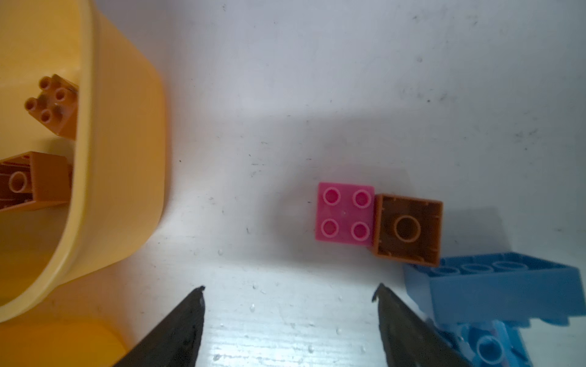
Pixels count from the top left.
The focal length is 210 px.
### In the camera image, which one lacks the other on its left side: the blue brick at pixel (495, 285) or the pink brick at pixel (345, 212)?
the pink brick

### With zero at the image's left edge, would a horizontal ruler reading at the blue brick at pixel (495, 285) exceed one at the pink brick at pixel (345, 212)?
yes

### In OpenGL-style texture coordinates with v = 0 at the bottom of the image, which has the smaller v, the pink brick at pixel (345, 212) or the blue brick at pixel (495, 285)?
the blue brick

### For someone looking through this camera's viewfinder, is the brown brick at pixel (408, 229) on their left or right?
right

